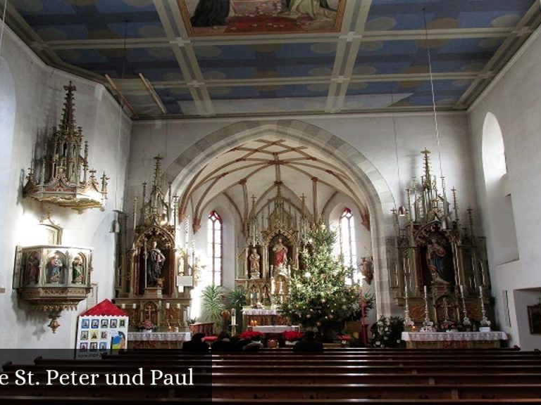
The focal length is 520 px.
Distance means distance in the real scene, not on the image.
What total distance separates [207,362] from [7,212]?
512 centimetres

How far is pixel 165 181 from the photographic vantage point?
15444 millimetres

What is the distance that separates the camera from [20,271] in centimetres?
992

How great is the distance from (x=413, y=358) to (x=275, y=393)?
4219 millimetres

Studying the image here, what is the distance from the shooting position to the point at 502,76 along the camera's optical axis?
13.3 metres

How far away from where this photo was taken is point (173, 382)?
538 centimetres

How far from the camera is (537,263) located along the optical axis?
11.7m

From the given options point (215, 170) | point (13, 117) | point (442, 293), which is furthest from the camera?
point (215, 170)

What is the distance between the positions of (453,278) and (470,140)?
4.14m

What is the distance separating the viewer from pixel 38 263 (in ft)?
32.3

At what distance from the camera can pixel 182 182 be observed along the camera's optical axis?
15849 mm

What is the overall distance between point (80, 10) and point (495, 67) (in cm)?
979

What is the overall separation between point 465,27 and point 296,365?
8.29m

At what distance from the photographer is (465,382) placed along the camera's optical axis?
605 centimetres

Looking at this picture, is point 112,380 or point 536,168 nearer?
point 112,380

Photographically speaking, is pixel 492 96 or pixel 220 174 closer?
pixel 492 96

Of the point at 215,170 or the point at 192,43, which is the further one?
the point at 215,170

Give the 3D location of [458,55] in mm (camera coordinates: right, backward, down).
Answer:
(4429, -12659, -3495)

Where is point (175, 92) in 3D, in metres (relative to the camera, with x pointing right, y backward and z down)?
(-2.62, -14.25, -3.05)

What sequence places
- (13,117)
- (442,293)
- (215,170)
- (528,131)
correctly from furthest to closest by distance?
(215,170)
(442,293)
(528,131)
(13,117)

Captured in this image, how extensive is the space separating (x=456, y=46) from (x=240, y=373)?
941 cm

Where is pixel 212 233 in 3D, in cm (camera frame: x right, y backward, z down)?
(-279, -2473, 150)

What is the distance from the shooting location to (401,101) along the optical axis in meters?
15.3
